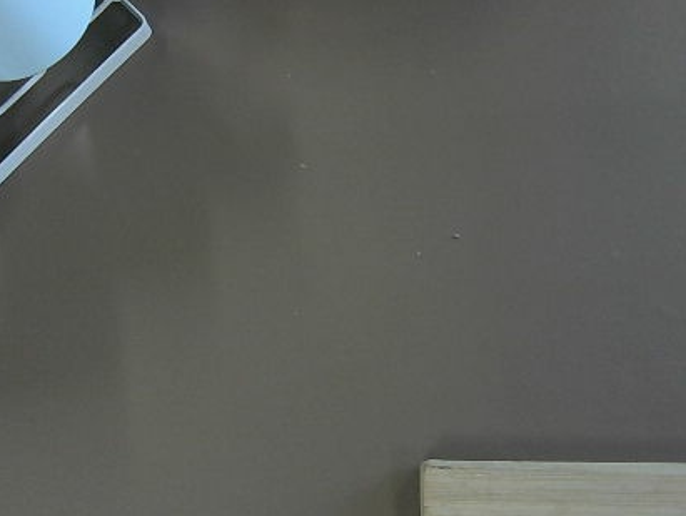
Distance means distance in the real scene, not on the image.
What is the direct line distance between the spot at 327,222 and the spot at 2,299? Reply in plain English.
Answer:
I'd say 18.0 cm.
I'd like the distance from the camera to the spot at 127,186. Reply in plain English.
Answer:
Close to 41.8 cm.
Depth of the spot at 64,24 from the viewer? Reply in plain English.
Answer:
Close to 32.7 cm.
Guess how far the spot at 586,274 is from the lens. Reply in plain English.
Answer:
Roughly 41.4 cm.
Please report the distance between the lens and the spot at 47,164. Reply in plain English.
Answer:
41.9 cm or so.
